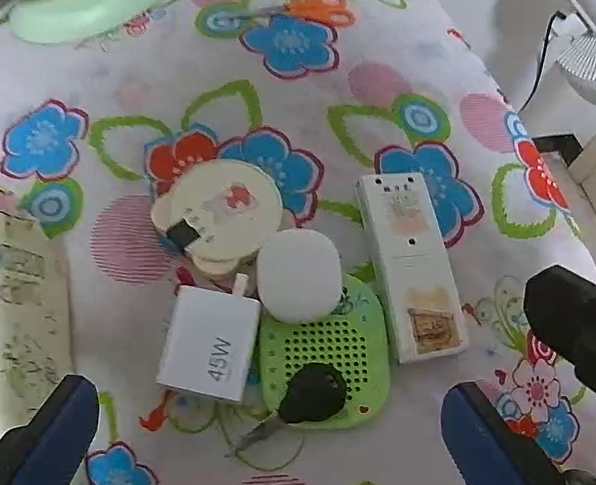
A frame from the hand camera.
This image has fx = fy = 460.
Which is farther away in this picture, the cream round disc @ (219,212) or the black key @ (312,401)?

the cream round disc

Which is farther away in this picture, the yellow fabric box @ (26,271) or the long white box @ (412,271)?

the long white box

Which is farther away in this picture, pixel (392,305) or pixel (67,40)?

pixel (67,40)

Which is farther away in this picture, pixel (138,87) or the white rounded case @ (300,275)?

pixel (138,87)

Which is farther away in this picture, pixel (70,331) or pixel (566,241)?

pixel (566,241)

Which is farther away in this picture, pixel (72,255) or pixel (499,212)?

pixel (499,212)

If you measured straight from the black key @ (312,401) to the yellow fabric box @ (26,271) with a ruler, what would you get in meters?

0.16 meters

